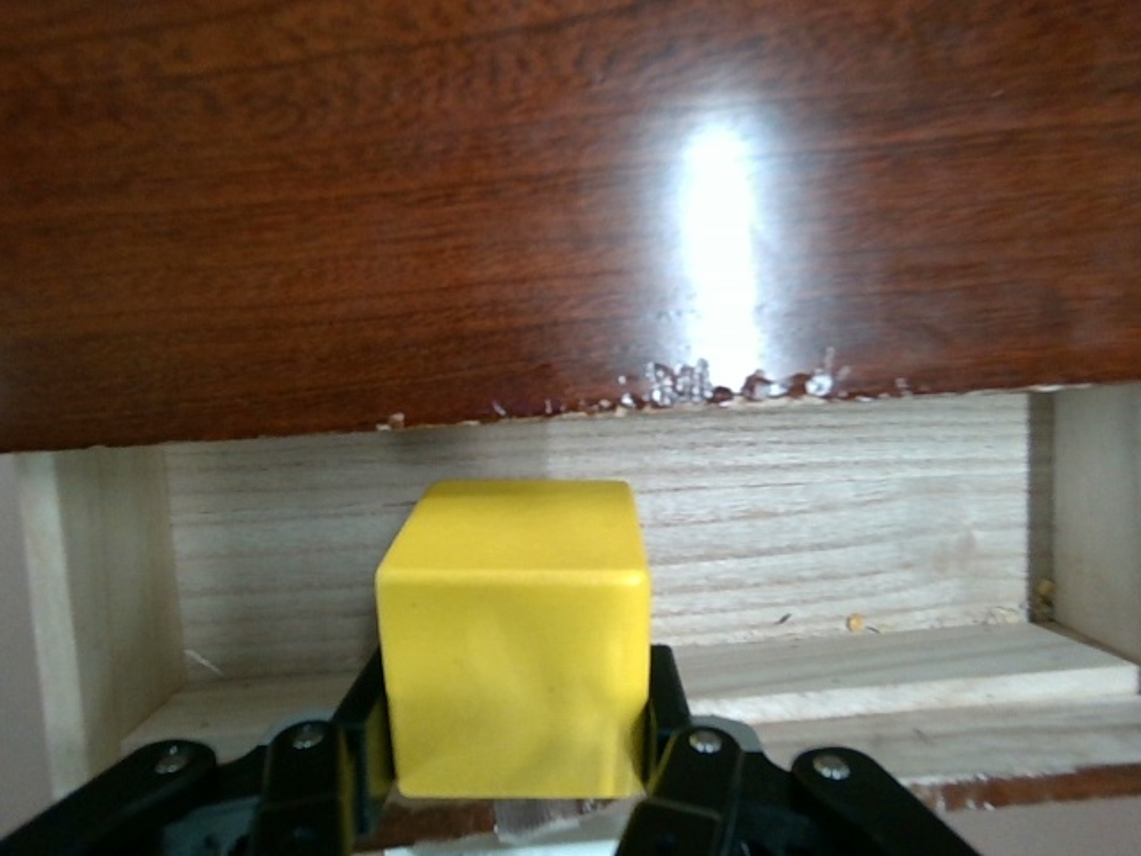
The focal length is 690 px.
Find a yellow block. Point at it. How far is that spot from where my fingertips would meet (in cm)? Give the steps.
Where the fingertips would meet: pixel (529, 682), depth ≈ 16.4 cm
Yellow block: pixel (512, 584), depth ≈ 12.2 cm
Ahead = object depth - fingertip depth = 12.2 - 16.4 = -4.2 cm
Right of the fingertips ≈ 0.0 cm
Down from the fingertips ≈ -3.3 cm
Total distance = √(ahead² + right² + down²) = √((-4.2)² + 0.0² + (-3.3)²) = 5.3 cm
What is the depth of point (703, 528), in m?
0.239
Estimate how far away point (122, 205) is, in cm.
14.0
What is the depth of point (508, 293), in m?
0.144
